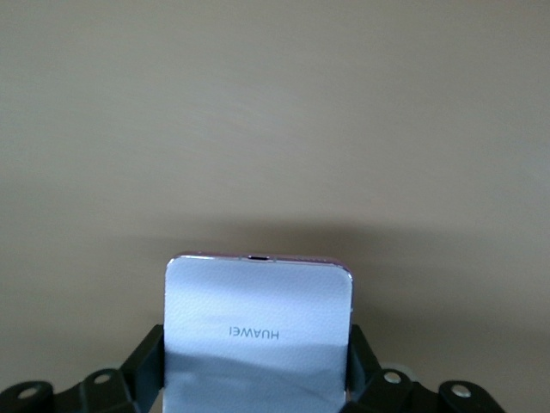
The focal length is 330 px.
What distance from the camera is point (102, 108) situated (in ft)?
0.66

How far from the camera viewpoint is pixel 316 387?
13.3cm

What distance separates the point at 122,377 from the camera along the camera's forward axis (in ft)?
0.36

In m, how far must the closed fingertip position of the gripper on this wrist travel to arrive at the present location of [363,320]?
0.08

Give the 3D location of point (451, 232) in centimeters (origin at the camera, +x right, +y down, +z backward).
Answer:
(10.7, 1.4, -20.4)

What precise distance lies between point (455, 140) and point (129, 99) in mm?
199

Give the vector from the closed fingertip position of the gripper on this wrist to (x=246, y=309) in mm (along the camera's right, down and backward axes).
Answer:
(-2, -23, 31)

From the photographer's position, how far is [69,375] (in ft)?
0.71

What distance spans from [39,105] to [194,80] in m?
0.10

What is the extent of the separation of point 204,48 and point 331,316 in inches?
6.55

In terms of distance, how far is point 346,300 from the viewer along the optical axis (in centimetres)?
13.2

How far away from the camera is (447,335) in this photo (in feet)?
0.69

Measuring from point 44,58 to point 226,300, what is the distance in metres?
0.19

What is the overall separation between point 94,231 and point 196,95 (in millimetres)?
106

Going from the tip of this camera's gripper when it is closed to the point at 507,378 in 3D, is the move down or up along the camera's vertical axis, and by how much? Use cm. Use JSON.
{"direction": "down", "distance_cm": 4.6}

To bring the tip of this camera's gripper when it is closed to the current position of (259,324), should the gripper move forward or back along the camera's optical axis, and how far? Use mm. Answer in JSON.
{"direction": "back", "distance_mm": 31}

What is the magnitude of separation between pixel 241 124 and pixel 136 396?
148 mm

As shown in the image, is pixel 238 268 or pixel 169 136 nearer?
pixel 238 268

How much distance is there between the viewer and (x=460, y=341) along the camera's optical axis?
0.21 meters

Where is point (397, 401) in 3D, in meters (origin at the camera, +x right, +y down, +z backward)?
(0.035, 0.056, -0.096)

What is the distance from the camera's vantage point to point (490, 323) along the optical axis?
8.23 inches

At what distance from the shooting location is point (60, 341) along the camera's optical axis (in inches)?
8.47

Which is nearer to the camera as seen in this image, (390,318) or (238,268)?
(238,268)

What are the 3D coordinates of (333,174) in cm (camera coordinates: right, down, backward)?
(3.4, -2.2, -20.3)
